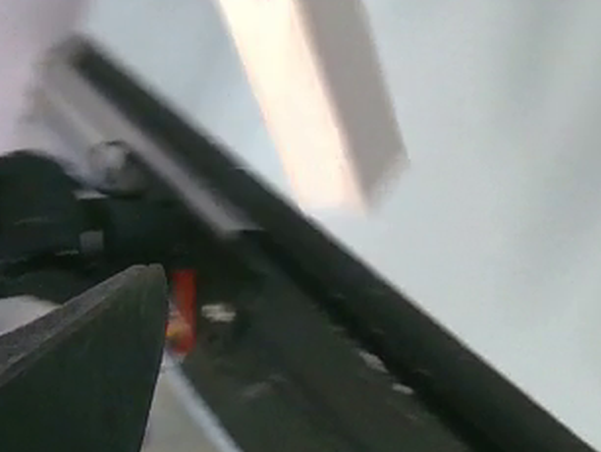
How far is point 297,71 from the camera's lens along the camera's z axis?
19.3 cm

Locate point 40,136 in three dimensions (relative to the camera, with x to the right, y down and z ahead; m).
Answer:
(-0.249, -0.087, 0.772)

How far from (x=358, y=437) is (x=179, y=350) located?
175mm

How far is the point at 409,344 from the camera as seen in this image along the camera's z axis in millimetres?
413

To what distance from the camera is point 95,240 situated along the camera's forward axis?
490mm

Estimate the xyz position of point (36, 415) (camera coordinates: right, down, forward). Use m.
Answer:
(-0.033, 0.024, 0.102)

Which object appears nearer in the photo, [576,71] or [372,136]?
[372,136]

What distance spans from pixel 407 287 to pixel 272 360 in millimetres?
117

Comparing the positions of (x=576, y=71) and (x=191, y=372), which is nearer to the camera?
(x=576, y=71)

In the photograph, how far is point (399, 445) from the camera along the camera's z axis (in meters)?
0.406

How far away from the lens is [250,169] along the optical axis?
0.526m

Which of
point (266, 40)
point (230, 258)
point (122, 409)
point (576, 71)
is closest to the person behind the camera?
point (122, 409)

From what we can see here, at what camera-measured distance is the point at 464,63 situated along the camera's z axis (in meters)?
0.389

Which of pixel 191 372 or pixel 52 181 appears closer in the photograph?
pixel 52 181

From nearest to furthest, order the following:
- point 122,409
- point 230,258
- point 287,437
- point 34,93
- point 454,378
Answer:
point 122,409, point 454,378, point 287,437, point 230,258, point 34,93

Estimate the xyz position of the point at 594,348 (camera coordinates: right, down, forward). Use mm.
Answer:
(129, 54, 326)

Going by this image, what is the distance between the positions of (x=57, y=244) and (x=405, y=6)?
0.243m

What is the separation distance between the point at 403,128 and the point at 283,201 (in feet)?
0.361

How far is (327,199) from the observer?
0.212 metres

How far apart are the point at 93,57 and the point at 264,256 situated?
31.8cm

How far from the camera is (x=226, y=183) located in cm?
54.6

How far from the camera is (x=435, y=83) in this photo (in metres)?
0.404

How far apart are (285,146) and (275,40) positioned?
0.031m
